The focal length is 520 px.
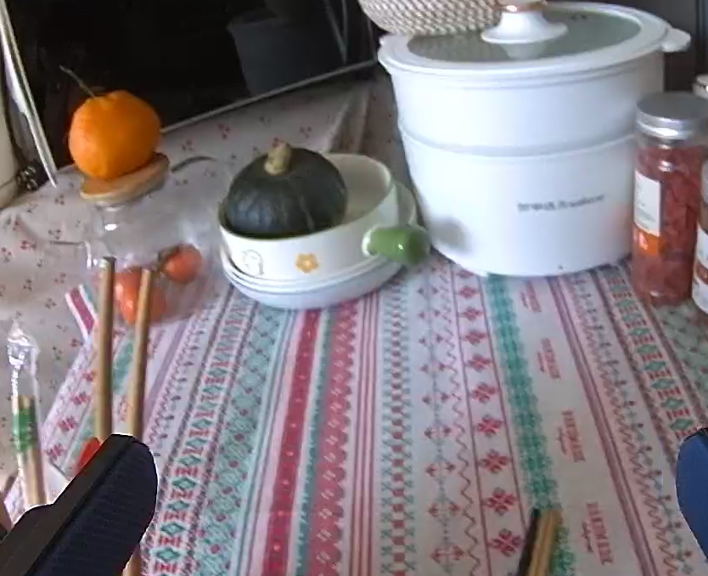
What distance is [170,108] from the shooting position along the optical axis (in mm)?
614

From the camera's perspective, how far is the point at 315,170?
0.50 metres

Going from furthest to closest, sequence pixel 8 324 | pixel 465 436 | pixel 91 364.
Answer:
pixel 8 324 > pixel 91 364 > pixel 465 436

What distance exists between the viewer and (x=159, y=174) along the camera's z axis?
1.684ft

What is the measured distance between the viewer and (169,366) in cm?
48.7

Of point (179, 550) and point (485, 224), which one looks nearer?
point (179, 550)

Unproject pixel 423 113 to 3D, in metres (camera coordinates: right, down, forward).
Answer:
(0.050, -0.128, 0.447)

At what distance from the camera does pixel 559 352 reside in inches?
16.32

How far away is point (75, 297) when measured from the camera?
666mm

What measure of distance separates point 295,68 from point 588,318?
42.0cm

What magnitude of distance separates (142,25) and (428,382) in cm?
43.9

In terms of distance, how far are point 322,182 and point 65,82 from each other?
11.40 inches

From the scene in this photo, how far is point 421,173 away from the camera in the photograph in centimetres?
49.7

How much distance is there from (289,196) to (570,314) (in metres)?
0.23

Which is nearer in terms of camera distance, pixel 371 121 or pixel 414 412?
pixel 414 412

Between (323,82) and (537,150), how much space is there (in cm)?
37.4

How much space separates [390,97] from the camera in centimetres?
75.4

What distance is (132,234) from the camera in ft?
1.73

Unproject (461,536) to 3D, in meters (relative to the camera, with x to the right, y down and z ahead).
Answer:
(0.055, 0.134, 0.315)

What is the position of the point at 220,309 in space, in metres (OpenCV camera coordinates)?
(-0.117, 0.020, 0.543)

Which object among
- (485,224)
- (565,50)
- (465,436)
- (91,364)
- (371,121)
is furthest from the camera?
(371,121)

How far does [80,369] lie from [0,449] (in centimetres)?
27.4

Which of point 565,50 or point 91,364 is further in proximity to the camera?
point 91,364
